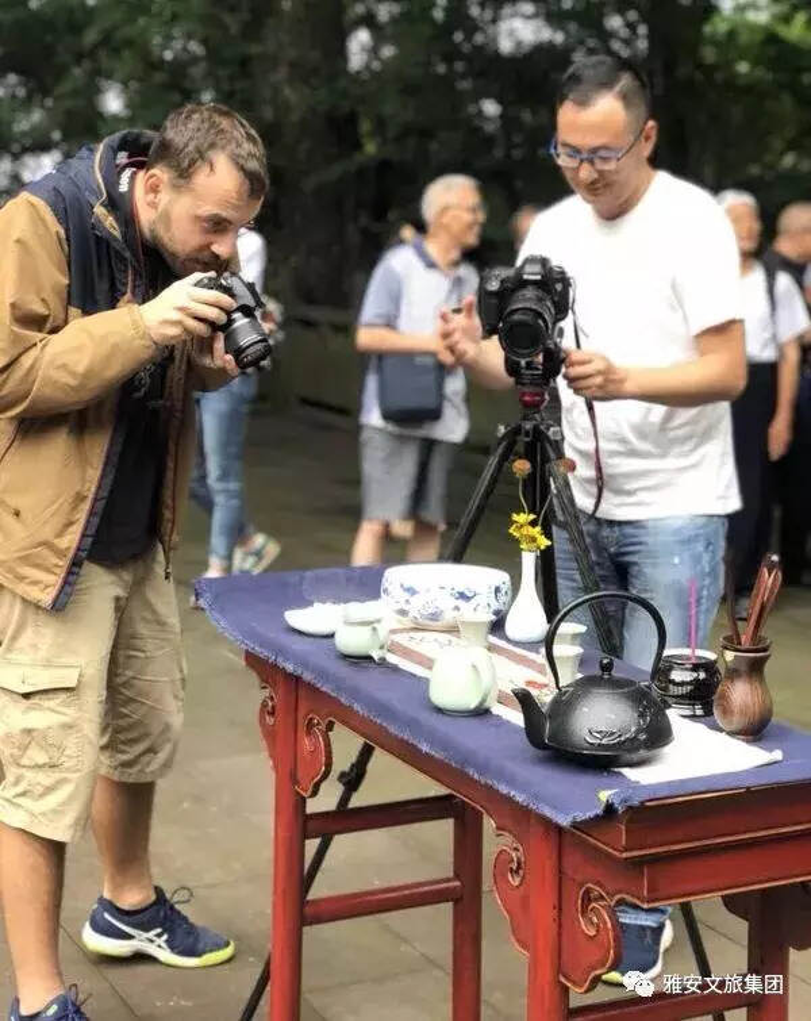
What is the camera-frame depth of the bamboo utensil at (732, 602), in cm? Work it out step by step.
Edges: (726, 547), (736, 644)
Physical size parallel to the image plane ≈ 15.1 cm
Size in pixels = sqrt((736 - 726)^2 + (644 - 547)^2) = 98 px
Focal length ≈ 1680 px
Depth = focal length * physical size / size in pixels = 1680 * 15.1 / 98 = 258.9 cm
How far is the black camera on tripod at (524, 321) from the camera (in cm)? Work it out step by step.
Edges: (529, 256), (529, 386)
Physical size parallel to the image plane ≈ 25.1 cm
Size in pixels = 386 - 256 = 130 px
Depth = focal length * physical size / size in pixels = 1680 * 25.1 / 130 = 324.4 cm
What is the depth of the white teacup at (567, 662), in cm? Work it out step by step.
Edges: (563, 643), (563, 686)
Physical size parallel to the image plane ≈ 6.7 cm
Size in pixels = 686 - 643 = 43 px
Depth = focal length * physical size / size in pixels = 1680 * 6.7 / 43 = 261.8 cm
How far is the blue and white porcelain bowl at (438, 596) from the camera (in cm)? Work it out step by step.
Edges: (379, 592), (512, 592)
Physical size parallel to the image plane ≈ 24.2 cm
Size in pixels = 512 - 379 = 133 px
Depth = focal length * physical size / size in pixels = 1680 * 24.2 / 133 = 305.7 cm
